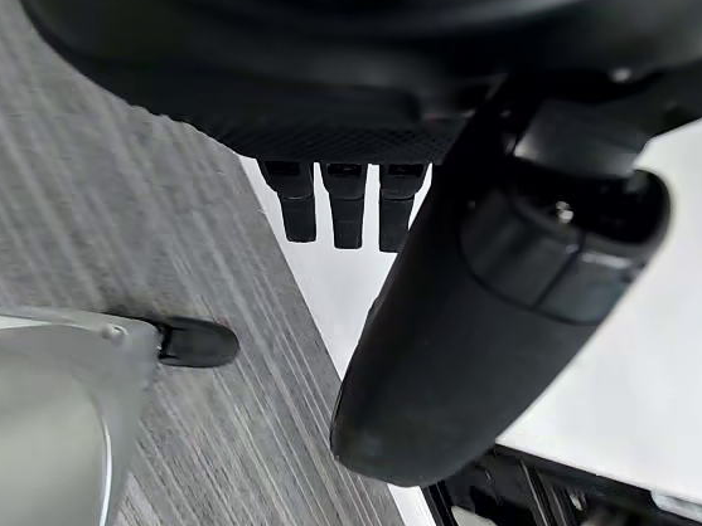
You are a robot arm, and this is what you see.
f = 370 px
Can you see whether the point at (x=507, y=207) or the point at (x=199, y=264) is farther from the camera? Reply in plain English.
The point at (x=199, y=264) is the farther one.

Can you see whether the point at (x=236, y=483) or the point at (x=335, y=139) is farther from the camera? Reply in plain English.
The point at (x=236, y=483) is the farther one.

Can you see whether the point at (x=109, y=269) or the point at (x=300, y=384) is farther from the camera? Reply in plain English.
The point at (x=300, y=384) is the farther one.

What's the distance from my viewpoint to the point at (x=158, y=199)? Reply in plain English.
Roughly 60.9 centimeters.

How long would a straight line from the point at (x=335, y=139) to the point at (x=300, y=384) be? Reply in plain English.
approx 64.6 centimeters

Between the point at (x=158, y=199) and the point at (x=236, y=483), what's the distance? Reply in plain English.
Best guess: 46.6 centimeters.

